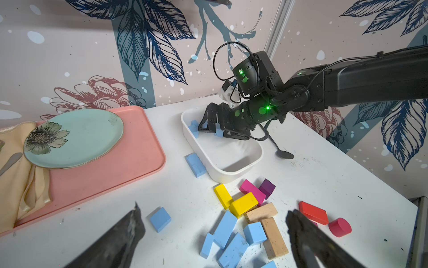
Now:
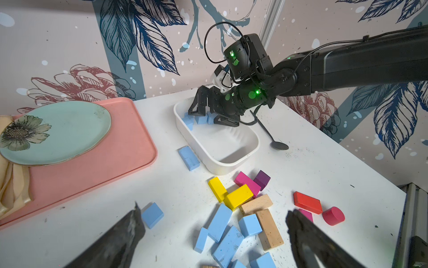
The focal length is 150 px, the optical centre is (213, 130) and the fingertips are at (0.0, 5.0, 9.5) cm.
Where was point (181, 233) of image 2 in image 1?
[188, 238]
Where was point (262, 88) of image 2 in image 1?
[272, 104]
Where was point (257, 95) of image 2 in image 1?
[268, 111]
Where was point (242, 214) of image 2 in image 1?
[247, 222]
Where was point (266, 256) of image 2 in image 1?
[270, 264]
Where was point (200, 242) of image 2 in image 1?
[206, 247]
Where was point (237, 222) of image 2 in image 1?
[242, 229]
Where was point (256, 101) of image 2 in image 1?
[266, 116]
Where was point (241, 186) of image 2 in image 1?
[247, 194]
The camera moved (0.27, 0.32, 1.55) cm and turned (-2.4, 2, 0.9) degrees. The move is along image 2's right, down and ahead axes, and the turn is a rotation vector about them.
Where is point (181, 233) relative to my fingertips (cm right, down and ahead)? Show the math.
In image 1: (188, 238)
Lens distortion: small
Without the rotation = (188, 238) rotated by (2.4, -2, -0.9) degrees = (185, 230)
Shift in x = 185 − 181 = 4 px, too small to triangulate
Depth by eye ≈ 28.1 cm
Right of the camera ≈ -5.8 cm
Down from the camera ≈ 18.0 cm
Offset = (right, down, depth) − fingertips = (-5.8, 18.0, 28.1) − (0.0, 5.0, 9.5) = (-5.8, 13.0, 18.6) cm
Between the fingers? no
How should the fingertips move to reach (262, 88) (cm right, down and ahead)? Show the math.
In image 1: (272, 104)
Lens distortion: small
Without the rotation = (272, 104) rotated by (2.4, -2, -0.9) degrees = (266, 97)
Shift in y = 97 − 88 = 9 px, too small to triangulate
Depth by eye ≈ 29.0 cm
Right of the camera ≈ 9.5 cm
Down from the camera ≈ -7.6 cm
Offset = (right, down, depth) − fingertips = (9.5, -7.6, 29.0) − (0.0, 5.0, 9.5) = (9.5, -12.6, 19.5) cm
Between the fingers? no
